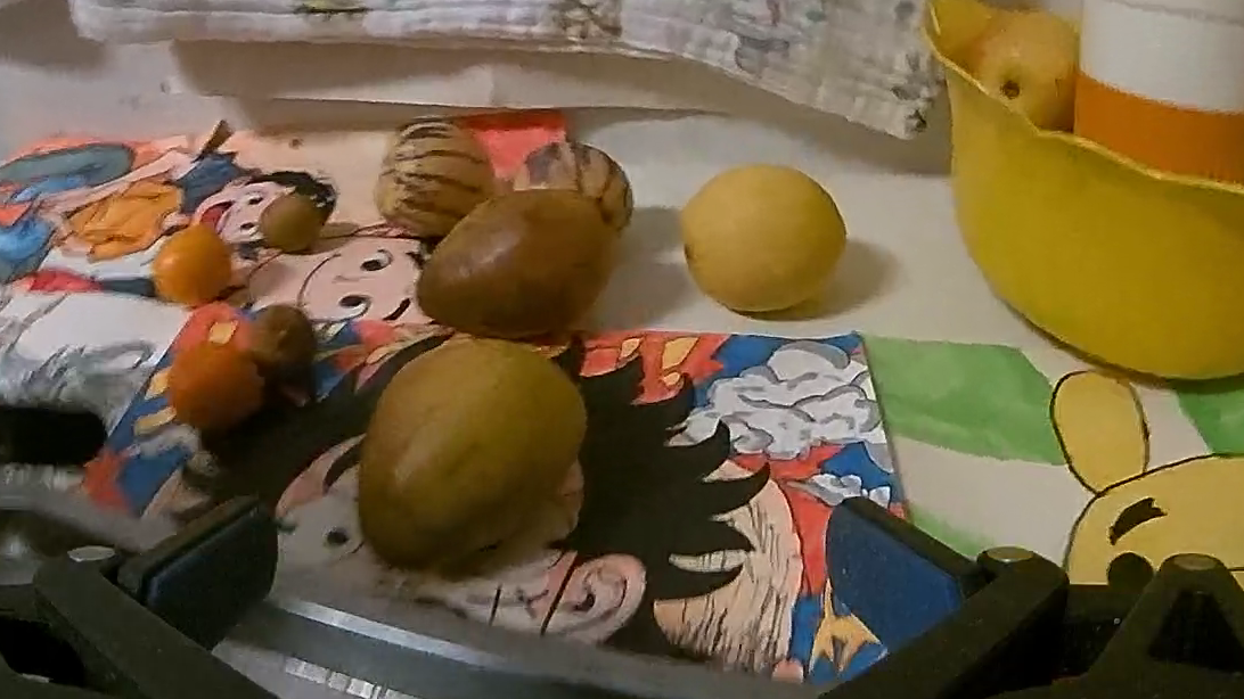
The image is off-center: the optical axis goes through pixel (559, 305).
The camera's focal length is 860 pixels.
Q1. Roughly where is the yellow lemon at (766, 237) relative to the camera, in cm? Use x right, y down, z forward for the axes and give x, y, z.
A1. (7.6, -2.3, 29.7)

